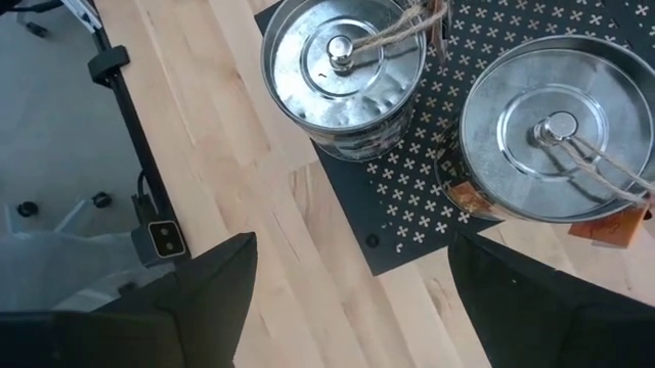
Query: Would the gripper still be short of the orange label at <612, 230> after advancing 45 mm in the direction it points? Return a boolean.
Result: false
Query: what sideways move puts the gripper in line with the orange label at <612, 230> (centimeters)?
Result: right: 10.8 cm
